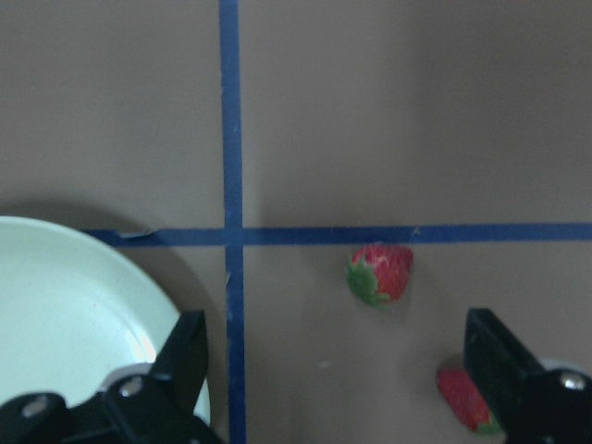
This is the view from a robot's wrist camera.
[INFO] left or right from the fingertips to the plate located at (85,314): left
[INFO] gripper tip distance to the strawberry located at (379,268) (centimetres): 5.6
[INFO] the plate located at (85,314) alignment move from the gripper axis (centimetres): left by 13.0 and down by 2.7
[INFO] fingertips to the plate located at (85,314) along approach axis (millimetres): 67
